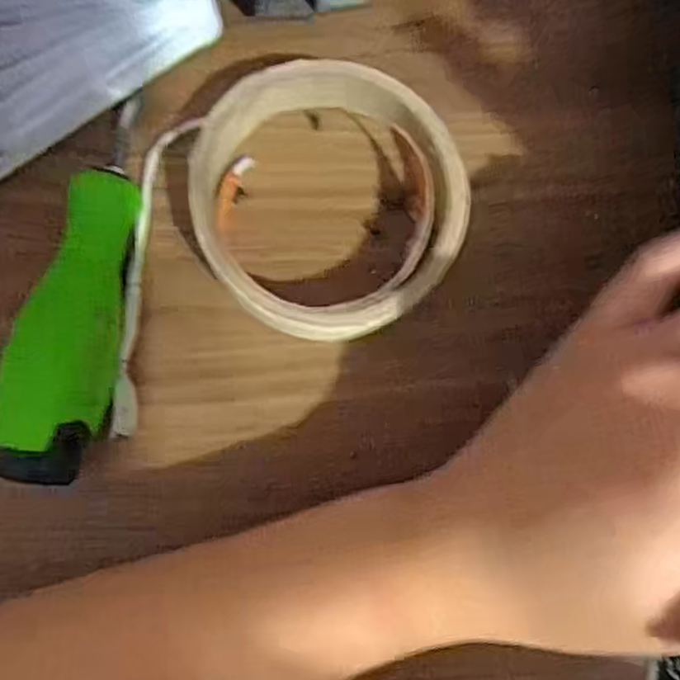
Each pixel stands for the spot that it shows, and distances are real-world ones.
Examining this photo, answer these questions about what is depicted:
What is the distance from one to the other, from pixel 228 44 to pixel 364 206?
75 millimetres

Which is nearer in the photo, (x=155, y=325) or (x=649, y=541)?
(x=649, y=541)

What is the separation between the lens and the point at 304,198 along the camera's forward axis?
0.231m

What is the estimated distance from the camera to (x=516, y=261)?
0.226 meters

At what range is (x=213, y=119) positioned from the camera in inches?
8.28

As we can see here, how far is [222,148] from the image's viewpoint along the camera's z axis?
0.216m

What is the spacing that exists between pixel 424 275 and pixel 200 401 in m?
0.083

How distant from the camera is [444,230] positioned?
8.32 inches

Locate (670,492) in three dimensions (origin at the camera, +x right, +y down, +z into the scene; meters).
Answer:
(0.066, 0.031, 0.133)

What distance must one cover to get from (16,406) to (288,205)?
10.8cm

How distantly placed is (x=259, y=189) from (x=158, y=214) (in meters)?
0.035

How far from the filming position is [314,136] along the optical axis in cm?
23.4

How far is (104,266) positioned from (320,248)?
0.071m

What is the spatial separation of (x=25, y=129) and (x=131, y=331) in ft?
0.227

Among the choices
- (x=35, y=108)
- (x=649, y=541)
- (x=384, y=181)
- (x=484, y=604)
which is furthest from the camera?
(x=384, y=181)

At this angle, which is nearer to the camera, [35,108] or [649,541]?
[649,541]

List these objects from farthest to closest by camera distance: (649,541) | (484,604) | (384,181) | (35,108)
1. (384,181)
2. (35,108)
3. (484,604)
4. (649,541)

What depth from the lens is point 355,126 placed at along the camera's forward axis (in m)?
0.234

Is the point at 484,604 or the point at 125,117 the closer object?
the point at 484,604

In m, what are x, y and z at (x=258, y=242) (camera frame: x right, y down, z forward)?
(-0.028, -0.033, 0.226)

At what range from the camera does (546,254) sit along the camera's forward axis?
0.735 ft

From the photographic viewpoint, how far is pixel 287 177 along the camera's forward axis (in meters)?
0.232

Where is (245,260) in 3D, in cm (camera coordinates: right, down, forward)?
(-3.2, -2.7, 22.3)
